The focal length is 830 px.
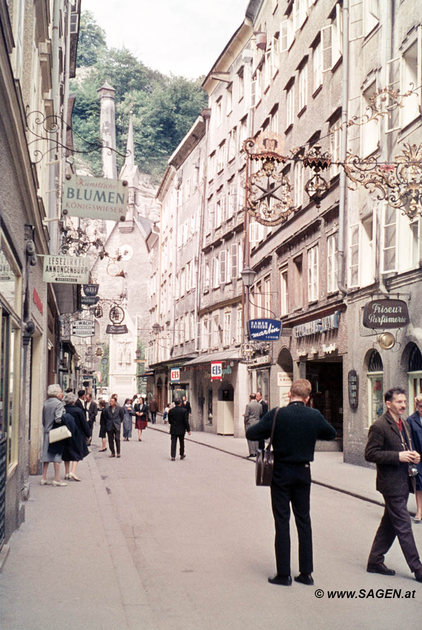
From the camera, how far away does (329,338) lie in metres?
23.5

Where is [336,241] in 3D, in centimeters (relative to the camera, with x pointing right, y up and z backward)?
(345, 202, -2273)

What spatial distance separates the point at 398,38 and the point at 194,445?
1729 cm

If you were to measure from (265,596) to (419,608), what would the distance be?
1.22 m

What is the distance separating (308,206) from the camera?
2614cm

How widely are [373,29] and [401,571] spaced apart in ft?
52.2

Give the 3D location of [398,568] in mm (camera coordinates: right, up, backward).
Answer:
(1803, -2437, -7945)

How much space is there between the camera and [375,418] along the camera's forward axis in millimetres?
20109

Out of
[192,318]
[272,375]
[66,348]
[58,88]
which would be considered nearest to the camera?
[58,88]

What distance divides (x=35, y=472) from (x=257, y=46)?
24.2m

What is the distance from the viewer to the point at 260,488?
15.5 m

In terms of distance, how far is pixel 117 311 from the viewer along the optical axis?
47688mm

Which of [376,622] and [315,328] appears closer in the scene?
[376,622]

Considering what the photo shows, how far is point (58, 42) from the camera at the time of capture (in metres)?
19.6

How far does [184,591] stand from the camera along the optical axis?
22.5 feet

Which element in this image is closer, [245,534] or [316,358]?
[245,534]

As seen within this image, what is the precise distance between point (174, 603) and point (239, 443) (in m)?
25.0

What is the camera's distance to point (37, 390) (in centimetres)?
1689

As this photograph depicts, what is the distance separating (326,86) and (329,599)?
20422mm

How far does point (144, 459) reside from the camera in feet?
75.7

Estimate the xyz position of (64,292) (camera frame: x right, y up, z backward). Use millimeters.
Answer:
(-4608, 708, -25953)

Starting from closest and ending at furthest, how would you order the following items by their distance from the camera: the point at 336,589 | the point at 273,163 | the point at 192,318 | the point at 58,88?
the point at 336,589
the point at 273,163
the point at 58,88
the point at 192,318

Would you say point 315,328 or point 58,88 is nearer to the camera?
point 58,88
